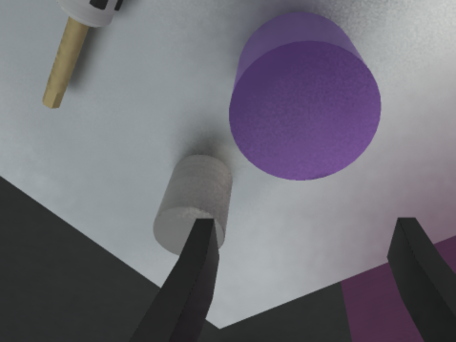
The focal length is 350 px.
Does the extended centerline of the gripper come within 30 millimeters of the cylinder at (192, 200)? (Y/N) N
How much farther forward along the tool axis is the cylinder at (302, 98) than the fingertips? 40 millimeters
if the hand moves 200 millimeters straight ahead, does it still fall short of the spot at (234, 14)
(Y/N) N
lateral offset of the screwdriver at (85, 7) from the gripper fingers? left: 82 millimeters
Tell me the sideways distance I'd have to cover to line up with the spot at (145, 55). left: 71 millimeters
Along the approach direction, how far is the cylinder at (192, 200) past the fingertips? 45 millimeters
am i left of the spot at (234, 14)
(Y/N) N
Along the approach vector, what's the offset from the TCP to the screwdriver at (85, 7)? 62 millimeters
